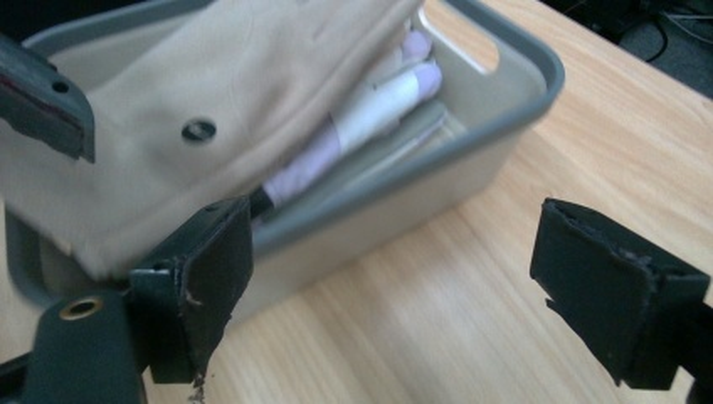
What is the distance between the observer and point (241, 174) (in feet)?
0.559

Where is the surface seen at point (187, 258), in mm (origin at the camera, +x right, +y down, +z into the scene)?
(-29, 10, 63)

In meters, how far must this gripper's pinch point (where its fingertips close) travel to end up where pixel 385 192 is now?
0.048

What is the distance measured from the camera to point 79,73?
230 mm

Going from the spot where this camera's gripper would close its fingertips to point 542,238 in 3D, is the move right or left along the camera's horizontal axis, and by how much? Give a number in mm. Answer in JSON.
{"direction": "right", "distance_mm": 36}

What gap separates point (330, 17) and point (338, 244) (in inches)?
4.67

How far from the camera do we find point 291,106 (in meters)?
0.184

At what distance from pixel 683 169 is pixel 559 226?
27.1 centimetres

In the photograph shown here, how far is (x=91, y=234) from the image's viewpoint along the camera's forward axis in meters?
0.135

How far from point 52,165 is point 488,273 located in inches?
8.69

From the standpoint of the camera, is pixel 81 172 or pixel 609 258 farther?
pixel 81 172

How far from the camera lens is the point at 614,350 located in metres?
0.068

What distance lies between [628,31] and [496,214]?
1.598 meters

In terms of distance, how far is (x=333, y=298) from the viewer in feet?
0.707

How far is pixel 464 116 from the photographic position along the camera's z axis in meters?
0.276

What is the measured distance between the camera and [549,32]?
0.359m

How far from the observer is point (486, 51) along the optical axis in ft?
1.042

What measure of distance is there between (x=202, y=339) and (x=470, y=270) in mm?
186

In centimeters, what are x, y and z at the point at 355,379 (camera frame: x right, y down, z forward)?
(0.0, 9.4, 19.2)

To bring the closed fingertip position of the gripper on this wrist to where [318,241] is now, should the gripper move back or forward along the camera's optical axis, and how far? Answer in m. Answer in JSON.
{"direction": "forward", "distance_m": 0.059}

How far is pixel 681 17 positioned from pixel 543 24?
1589mm

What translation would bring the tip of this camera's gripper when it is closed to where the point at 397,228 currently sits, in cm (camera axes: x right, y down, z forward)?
(1.6, 0.9, 10.8)

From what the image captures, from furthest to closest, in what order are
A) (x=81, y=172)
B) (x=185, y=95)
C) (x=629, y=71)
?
(x=629, y=71) > (x=185, y=95) > (x=81, y=172)

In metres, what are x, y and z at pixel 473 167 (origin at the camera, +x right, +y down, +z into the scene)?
(0.066, -0.019, 0.206)

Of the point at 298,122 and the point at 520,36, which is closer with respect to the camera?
the point at 298,122

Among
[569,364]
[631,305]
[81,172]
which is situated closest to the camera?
[631,305]

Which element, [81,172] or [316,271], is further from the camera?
[316,271]
